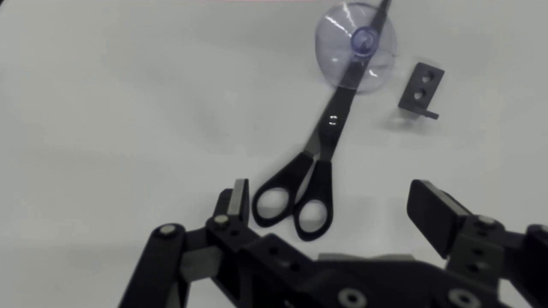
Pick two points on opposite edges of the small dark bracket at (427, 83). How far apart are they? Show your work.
Real size ≈ 2.8 cm
Edge pixels: (417, 113), (434, 66)
Size in the image = sqrt((434 - 417)^2 + (113 - 66)^2) = 50 px
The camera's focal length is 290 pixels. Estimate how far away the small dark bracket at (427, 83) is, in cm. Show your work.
Distance from the camera = focal length * real size / size in the image = 290 * 2.8 / 50 = 16.2 cm
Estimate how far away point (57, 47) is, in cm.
15.5
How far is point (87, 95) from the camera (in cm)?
16.2
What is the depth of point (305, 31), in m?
0.16
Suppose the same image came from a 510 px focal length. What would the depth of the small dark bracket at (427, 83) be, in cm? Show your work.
Distance from the camera = focal length * real size / size in the image = 510 * 2.8 / 50 = 28.6 cm
